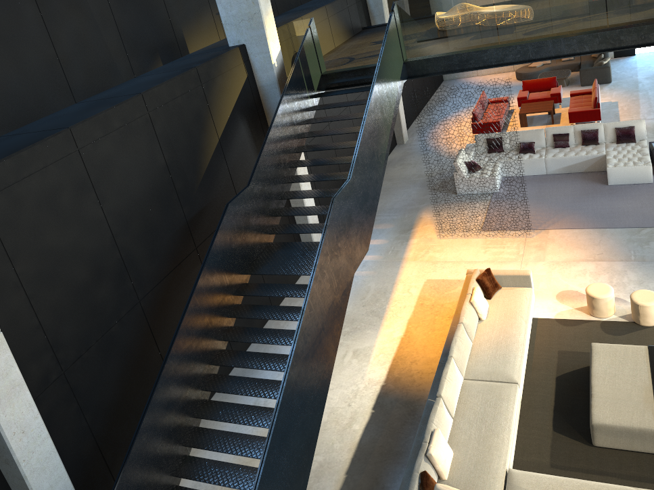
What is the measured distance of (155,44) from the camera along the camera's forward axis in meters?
10.4

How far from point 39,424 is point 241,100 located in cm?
615

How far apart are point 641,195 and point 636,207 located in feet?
1.68

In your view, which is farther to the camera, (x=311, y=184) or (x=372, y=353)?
(x=311, y=184)

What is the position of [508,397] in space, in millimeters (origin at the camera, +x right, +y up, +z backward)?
(2301, -1910, -7898)

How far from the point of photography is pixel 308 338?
7299 millimetres

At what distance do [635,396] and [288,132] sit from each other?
6471 millimetres

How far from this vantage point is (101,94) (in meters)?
9.14

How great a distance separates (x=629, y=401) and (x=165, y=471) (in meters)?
5.61

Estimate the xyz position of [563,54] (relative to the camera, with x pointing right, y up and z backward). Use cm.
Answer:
(405, 323, -975)

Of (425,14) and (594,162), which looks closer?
(594,162)

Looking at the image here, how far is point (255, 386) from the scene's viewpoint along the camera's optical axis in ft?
26.6

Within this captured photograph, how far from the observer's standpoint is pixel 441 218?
43.6ft

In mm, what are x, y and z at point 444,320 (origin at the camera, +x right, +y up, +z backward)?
(1948, -1236, -10172)

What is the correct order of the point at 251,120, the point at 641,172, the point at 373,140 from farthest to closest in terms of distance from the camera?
the point at 641,172, the point at 251,120, the point at 373,140

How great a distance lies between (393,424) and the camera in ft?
28.0

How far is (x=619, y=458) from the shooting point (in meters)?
7.23

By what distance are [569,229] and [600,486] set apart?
6.08m

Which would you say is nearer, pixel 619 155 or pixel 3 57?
pixel 3 57

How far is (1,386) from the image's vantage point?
6.19m

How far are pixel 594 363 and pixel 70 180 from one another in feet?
23.2

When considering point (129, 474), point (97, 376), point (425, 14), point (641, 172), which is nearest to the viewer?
point (129, 474)

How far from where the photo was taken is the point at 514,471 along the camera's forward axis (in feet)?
23.0
